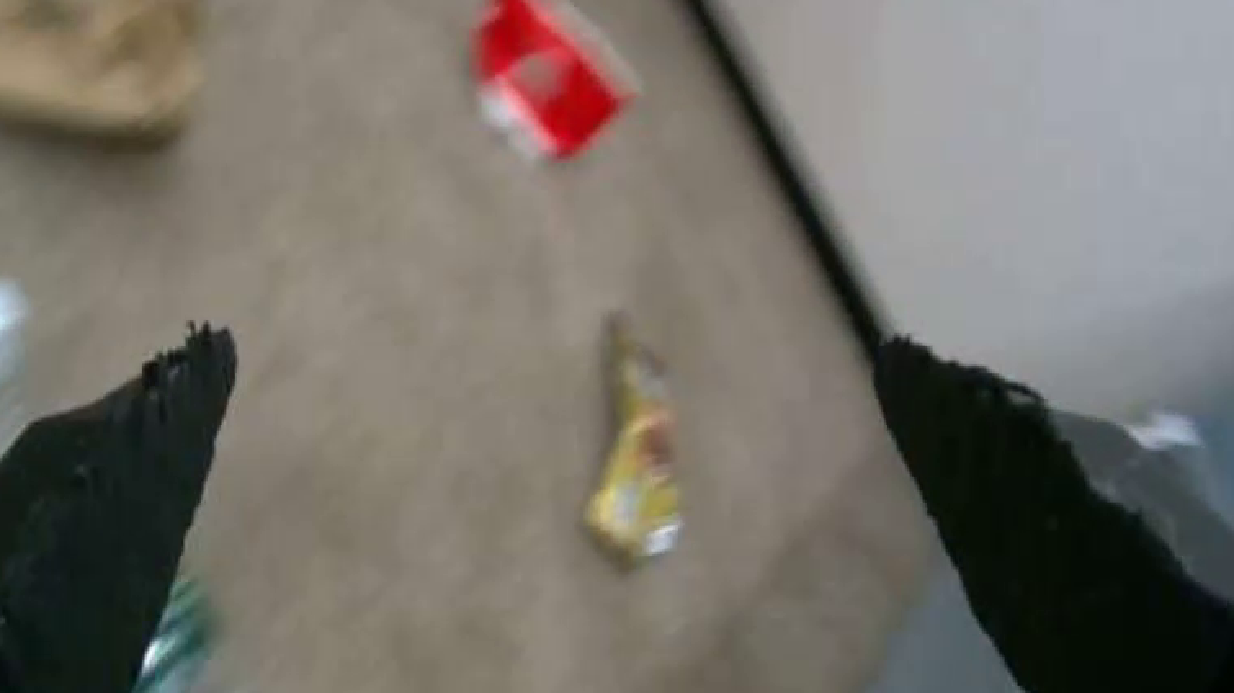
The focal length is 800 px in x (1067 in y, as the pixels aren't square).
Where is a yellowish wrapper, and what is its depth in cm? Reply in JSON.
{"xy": [636, 466], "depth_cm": 63.7}
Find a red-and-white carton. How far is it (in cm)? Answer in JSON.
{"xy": [545, 66], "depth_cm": 75.4}
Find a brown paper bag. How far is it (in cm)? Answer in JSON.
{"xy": [13, 17], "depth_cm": 40.3}
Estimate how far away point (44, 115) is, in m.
0.43
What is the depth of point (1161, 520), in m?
0.08
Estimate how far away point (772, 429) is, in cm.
87.6
